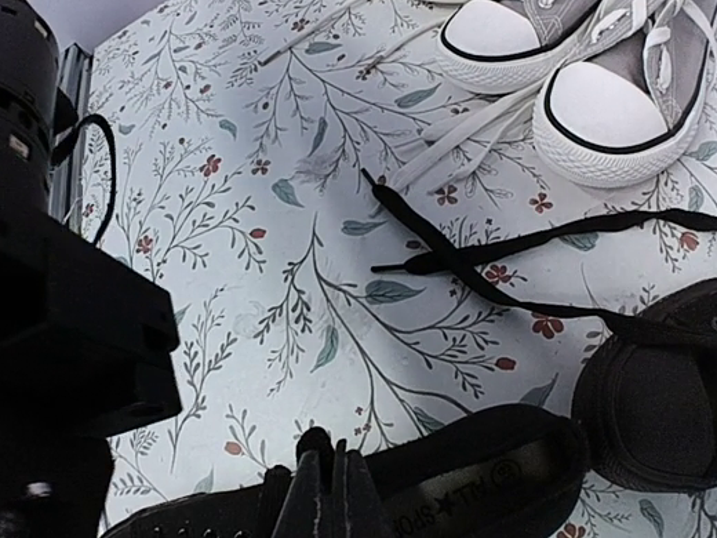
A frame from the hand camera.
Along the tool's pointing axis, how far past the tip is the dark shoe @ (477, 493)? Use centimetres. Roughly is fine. 2 cm
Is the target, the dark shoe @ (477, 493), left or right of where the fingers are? right
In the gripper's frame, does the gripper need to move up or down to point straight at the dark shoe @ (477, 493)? down
